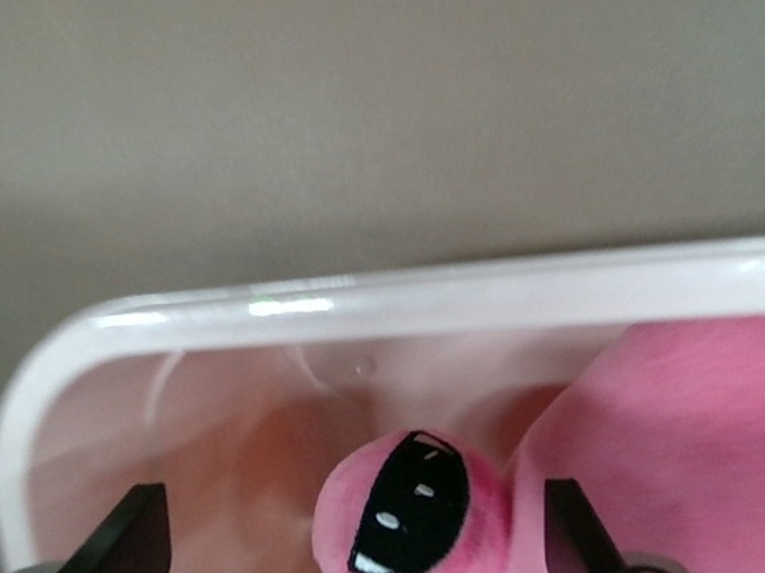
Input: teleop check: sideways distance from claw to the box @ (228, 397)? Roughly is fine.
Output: 6 centimetres left, roughly.
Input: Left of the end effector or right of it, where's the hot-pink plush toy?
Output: Confirmed: right.
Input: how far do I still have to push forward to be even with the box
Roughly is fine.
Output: Estimated 10 centimetres.
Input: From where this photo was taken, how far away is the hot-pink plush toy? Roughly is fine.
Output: Roughly 18 centimetres.
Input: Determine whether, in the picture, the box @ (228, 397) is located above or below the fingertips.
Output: The box @ (228, 397) appears above the fingertips in the picture.
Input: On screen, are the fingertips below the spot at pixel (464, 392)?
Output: Yes.
